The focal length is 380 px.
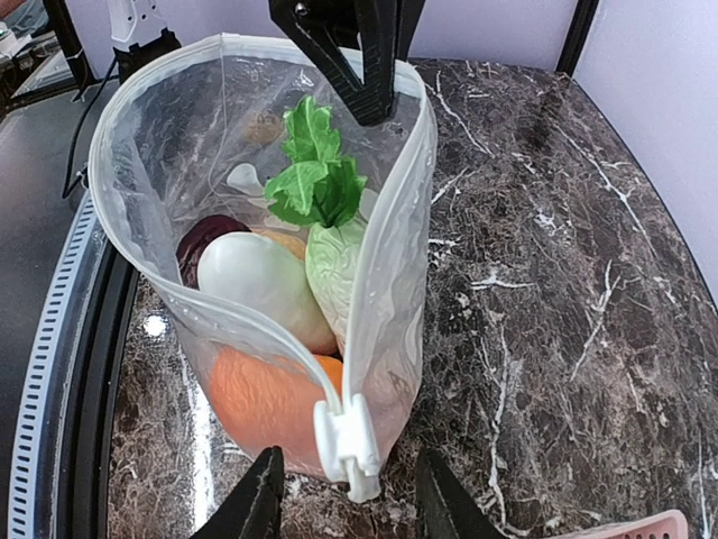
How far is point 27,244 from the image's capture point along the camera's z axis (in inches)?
15.33

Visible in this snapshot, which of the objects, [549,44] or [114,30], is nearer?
[114,30]

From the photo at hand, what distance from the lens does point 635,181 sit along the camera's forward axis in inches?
18.14

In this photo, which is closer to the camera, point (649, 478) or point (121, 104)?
point (121, 104)

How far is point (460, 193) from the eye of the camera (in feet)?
1.416

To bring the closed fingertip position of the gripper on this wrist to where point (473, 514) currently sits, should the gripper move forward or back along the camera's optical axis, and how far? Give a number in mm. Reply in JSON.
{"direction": "back", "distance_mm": 32}

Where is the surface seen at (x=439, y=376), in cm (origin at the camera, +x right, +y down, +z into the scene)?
(7.8, 9.2, 31.7)

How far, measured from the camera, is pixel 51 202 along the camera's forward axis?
42.8 cm

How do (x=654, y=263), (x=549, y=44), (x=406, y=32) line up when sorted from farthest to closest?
(x=549, y=44) → (x=654, y=263) → (x=406, y=32)

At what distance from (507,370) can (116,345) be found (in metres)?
0.372

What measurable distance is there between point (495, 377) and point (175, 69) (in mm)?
332

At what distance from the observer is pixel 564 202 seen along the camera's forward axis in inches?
16.90

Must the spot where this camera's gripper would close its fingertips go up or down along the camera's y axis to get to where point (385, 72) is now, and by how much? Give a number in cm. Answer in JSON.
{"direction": "up", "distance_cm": 13.0}

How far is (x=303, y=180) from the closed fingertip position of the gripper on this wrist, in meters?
0.099

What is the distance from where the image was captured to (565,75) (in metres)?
0.624

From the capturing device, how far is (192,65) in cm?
17.6

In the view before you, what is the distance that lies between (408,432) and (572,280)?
0.242m

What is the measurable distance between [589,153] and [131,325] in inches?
25.37

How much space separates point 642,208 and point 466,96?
1.055 ft

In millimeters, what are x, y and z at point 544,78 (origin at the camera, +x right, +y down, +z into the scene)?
(378, -370, 612)

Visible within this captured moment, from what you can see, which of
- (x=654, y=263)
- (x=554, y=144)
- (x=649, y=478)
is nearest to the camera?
(x=649, y=478)

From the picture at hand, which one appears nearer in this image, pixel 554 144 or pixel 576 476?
pixel 576 476

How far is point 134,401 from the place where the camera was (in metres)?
0.297

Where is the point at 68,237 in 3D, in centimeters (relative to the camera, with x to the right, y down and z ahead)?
(-35.2, -4.1, 39.5)

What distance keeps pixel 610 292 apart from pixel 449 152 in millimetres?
265

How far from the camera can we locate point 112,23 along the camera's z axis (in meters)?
0.347

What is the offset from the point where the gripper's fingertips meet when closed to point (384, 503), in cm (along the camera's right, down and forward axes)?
(2.7, 12.8, 16.6)
